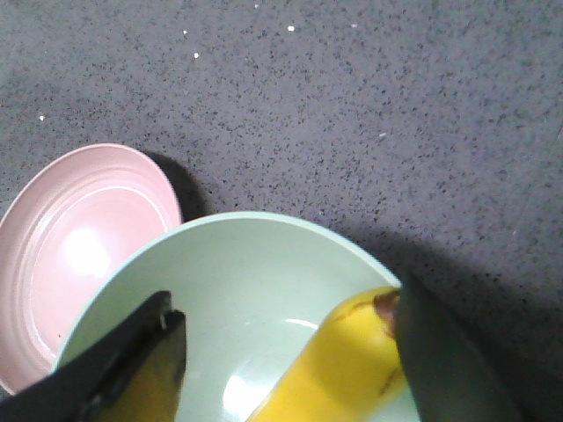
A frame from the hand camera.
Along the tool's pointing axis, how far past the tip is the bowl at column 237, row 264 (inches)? 4.2 inches.
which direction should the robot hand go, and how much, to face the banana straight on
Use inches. Right: 0.9 inches, down: 1.2 inches.
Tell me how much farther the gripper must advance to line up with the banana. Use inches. 0.8 inches.
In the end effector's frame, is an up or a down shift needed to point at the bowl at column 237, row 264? Down.
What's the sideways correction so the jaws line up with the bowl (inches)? Left: 1.0 inches.
